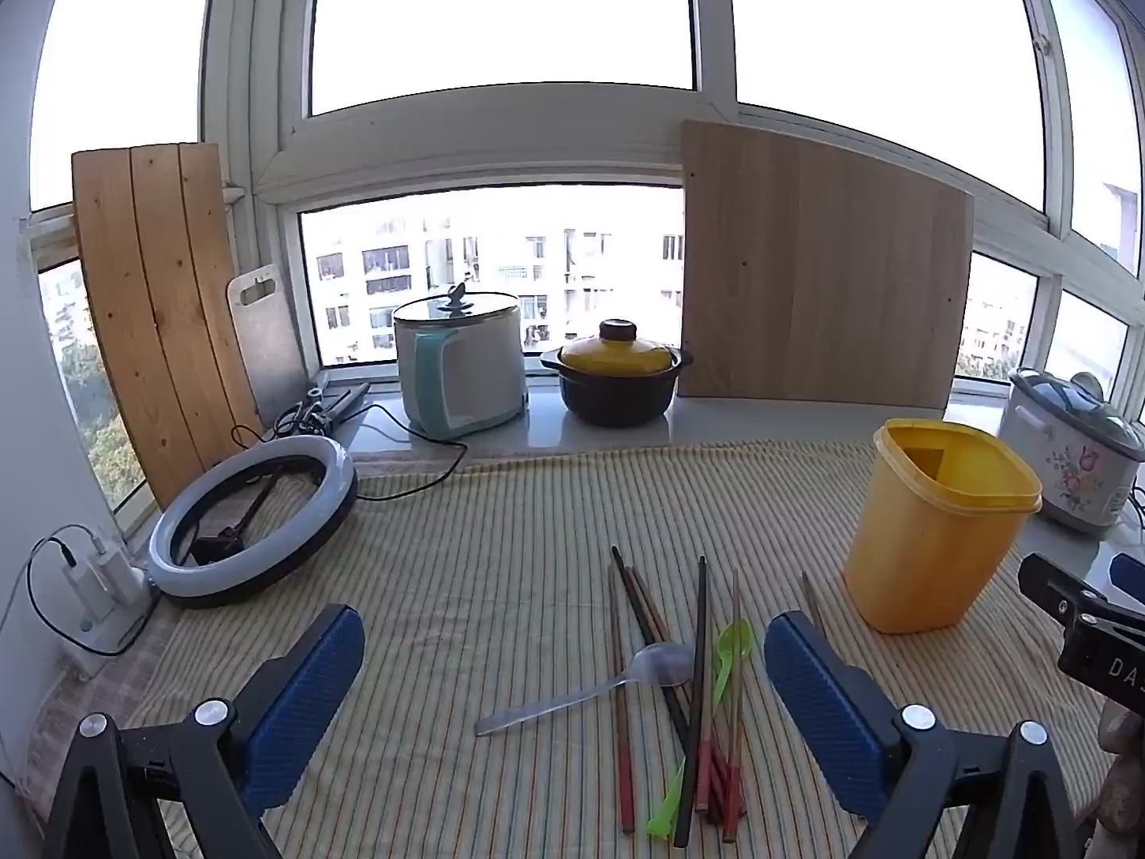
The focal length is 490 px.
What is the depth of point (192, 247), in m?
0.39
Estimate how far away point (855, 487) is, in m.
0.47
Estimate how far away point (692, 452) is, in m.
0.54
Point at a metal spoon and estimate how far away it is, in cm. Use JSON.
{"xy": [665, 664], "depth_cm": 30.0}
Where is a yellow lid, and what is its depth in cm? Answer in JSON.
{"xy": [612, 354], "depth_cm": 57.0}
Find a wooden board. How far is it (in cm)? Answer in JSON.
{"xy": [827, 261], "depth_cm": 58.0}
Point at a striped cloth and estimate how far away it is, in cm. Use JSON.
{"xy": [415, 821], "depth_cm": 21.0}
